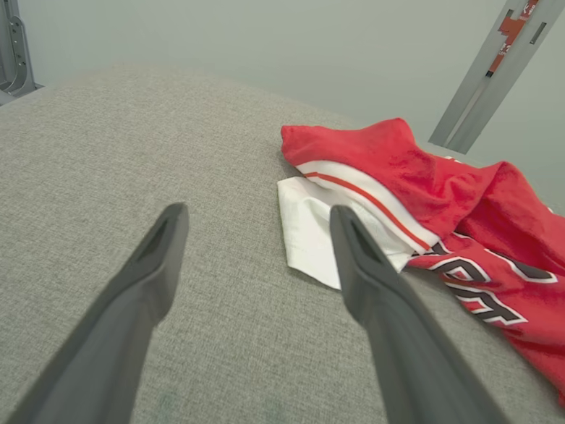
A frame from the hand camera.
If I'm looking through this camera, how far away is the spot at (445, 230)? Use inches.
around 9.1 inches
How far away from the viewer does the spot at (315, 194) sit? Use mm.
around 246 millimeters
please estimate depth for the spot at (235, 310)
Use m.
around 0.189 meters
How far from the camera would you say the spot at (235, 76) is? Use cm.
around 73.1 centimeters
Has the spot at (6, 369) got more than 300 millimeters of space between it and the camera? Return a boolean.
false
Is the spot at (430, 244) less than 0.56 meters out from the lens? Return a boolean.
true
